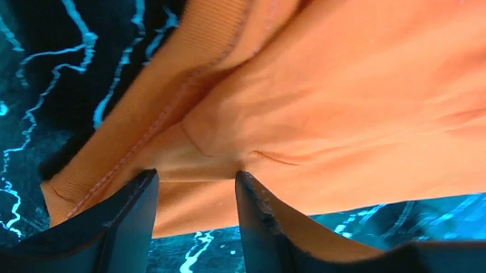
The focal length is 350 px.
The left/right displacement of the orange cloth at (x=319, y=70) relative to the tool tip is 48 mm to the right.
